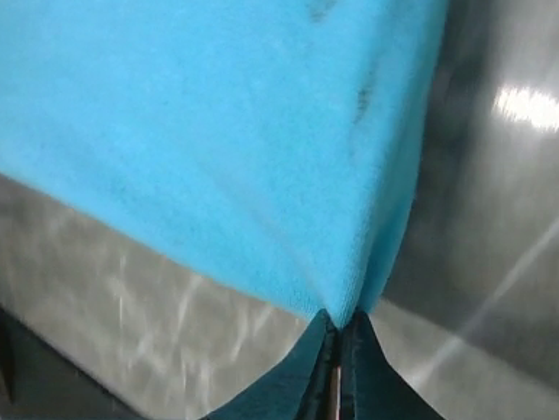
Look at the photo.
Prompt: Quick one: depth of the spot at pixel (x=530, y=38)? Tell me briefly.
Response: Approximately 11.0 centimeters.

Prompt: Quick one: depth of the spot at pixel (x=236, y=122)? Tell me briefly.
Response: Approximately 15.5 centimeters.

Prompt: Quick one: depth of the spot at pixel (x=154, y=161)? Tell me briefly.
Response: Approximately 18.4 centimeters.

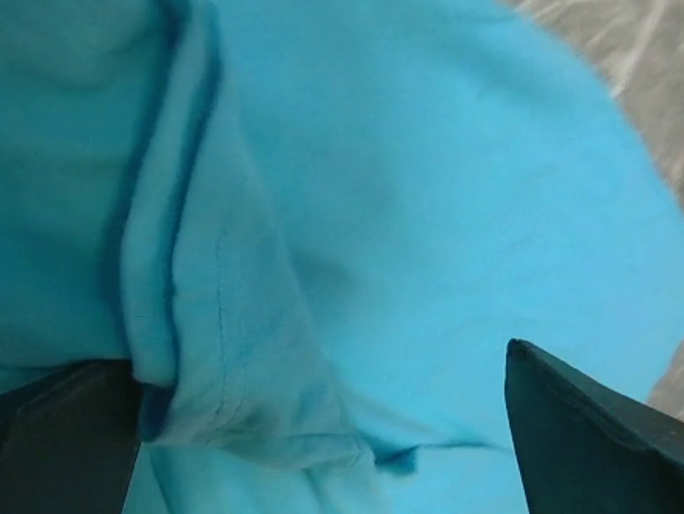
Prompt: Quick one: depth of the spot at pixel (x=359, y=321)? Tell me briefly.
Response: Approximately 21.3 centimeters.

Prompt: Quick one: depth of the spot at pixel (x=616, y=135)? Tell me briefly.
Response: Approximately 28.8 centimeters.

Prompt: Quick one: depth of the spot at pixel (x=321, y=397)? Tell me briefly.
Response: Approximately 19.4 centimeters.

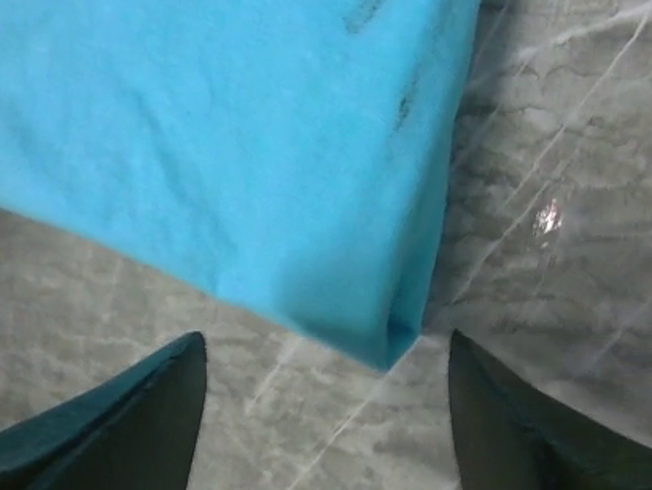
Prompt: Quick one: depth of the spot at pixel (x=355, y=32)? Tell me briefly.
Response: Approximately 13.2 centimeters.

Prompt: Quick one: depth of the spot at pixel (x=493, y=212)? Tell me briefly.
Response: Approximately 14.7 centimeters.

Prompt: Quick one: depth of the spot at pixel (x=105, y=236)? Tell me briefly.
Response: Approximately 20.2 centimeters.

